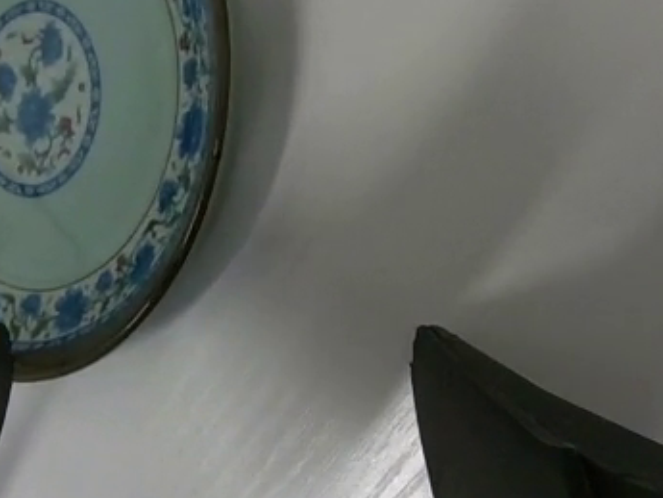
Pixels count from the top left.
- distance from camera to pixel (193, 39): 17 cm
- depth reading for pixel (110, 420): 19 cm
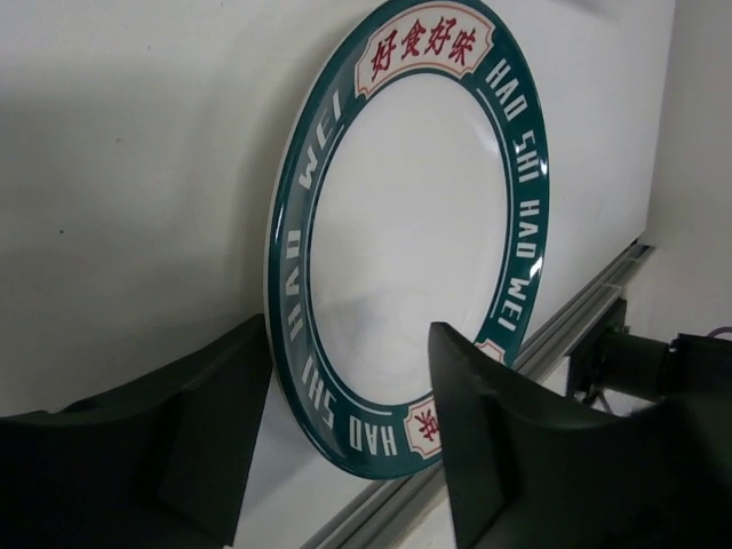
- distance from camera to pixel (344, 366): 17 cm
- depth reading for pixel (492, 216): 24 cm
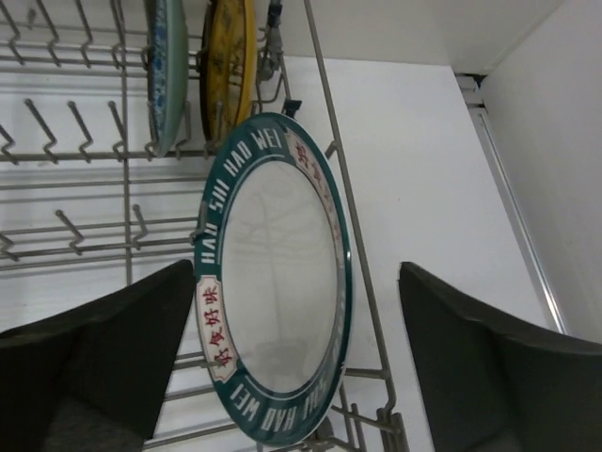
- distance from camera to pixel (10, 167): 32 cm
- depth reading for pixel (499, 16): 47 cm
